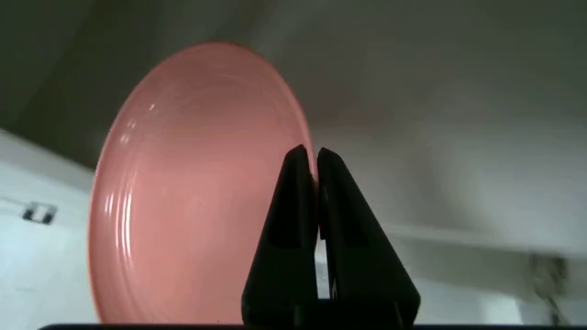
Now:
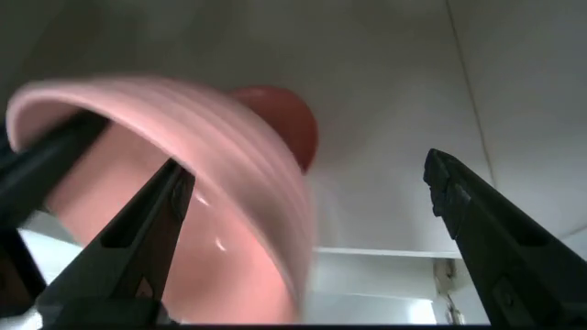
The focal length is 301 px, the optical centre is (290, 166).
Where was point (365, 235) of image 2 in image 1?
[451, 217]
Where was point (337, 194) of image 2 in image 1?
[412, 161]
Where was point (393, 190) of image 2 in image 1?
[497, 156]
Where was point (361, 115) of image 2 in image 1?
[450, 55]
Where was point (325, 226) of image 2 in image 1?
[392, 203]
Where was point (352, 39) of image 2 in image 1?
out of view
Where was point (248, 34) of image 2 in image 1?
out of view
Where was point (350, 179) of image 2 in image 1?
[431, 140]
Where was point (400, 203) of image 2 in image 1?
[507, 176]
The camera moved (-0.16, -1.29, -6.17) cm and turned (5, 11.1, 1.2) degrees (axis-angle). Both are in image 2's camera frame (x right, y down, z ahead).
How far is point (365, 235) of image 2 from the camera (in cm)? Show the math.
In image 1: (451, 217)
Lens distortion: small
Without the rotation = (451, 217) rotated by (-5, -11.1, -1.2) degrees = (385, 237)
Parallax in x = 385 - 365 = 20 px
Pixels from centre = 385 - 290 = 95 px
Depth = (focal length * move right - pixels from centre * move ahead) / parallax = (301 * (-0.16) - 95 * (-6.17)) / 20 = (-48.16 - (-586.15)) / 20 = 537.99 / 20 = 26.9 cm
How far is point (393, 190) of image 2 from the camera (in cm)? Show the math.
In image 1: (497, 156)
Lens distortion: small
Without the rotation = (497, 156) rotated by (-5, -11.1, -1.2) degrees = (420, 179)
Parallax in x = 420 - 393 = 27 px
Pixels from centre = 420 - 290 = 130 px
Depth = (focal length * move right - pixels from centre * move ahead) / parallax = (301 * (-0.16) - 130 * (-6.17)) / 27 = (-48.16 - (-802.1)) / 27 = 753.94 / 27 = 27.9 cm
